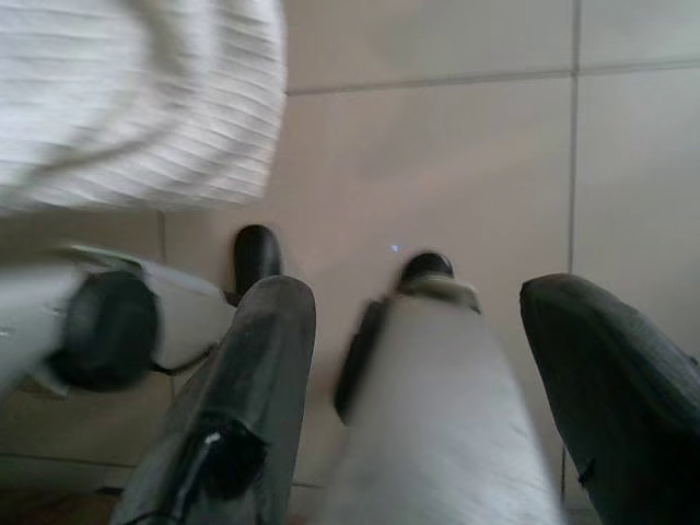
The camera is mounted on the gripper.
distance camera the surface at (265, 246)
Measure in centimetres.
57.0 cm
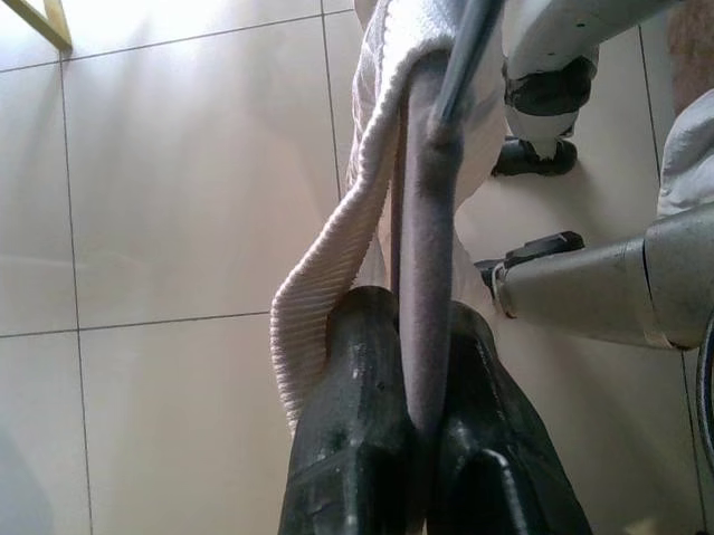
distance camera the surface at (133, 251)
Measure in centimetres.
89.0 cm
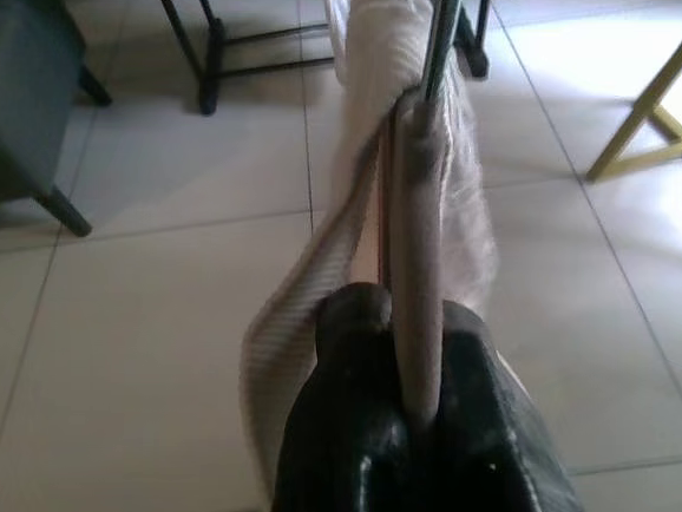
distance camera the surface at (32, 288)
Measure in centimetres.
92.0 cm
